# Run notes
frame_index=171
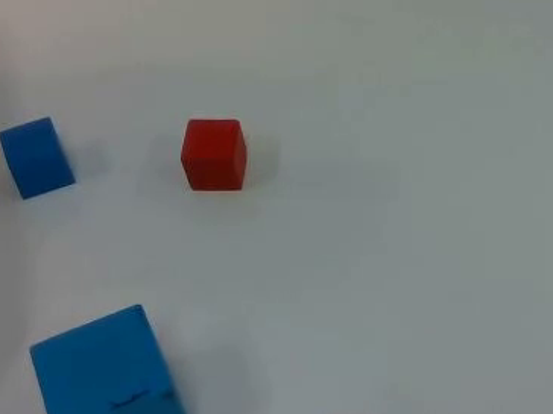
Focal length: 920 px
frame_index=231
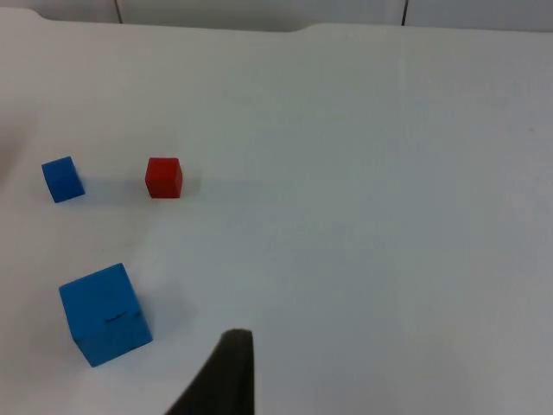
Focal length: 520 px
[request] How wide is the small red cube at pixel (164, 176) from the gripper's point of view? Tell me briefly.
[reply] My estimate is 3.6 centimeters.
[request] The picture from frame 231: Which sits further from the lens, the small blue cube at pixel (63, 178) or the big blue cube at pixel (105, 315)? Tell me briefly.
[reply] The small blue cube is farther.
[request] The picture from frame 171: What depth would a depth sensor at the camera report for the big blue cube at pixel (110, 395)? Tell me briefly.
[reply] 38.4 centimeters or so.
